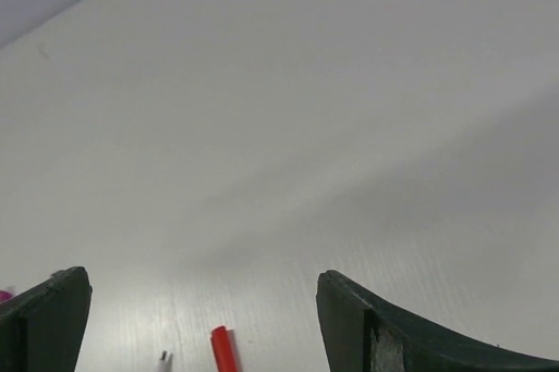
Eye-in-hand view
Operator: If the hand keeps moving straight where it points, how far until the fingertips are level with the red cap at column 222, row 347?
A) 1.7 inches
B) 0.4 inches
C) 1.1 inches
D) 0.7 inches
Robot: A) 1.7 inches
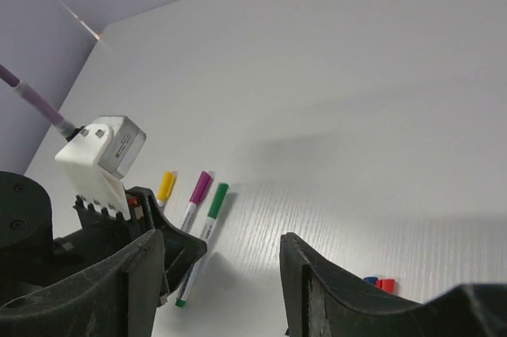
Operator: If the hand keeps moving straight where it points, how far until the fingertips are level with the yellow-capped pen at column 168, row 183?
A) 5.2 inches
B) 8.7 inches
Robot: B) 8.7 inches
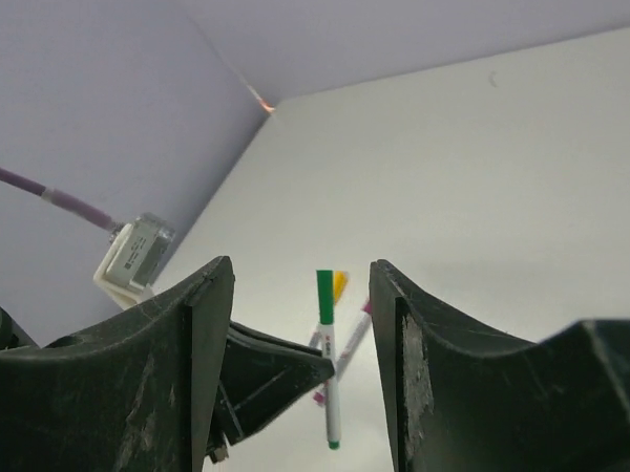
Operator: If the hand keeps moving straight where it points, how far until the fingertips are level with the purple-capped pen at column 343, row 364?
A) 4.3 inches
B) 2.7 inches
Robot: B) 2.7 inches
